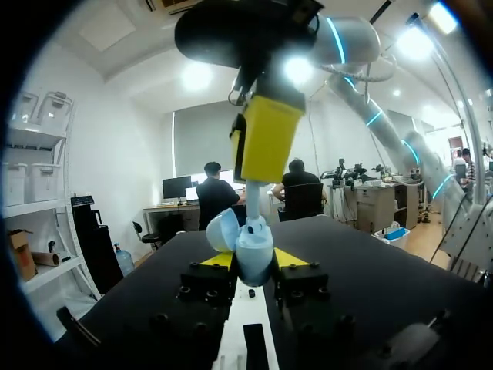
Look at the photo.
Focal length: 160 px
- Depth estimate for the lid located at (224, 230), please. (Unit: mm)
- 102 mm
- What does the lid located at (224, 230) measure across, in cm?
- 2.4 cm
